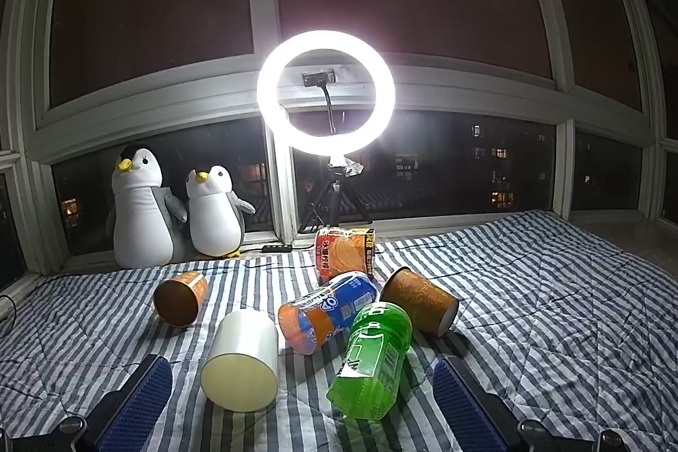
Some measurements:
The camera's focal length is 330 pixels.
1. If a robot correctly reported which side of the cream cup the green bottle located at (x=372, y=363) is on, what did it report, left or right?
Right.
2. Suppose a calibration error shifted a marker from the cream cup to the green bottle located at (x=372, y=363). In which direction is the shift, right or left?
Right.
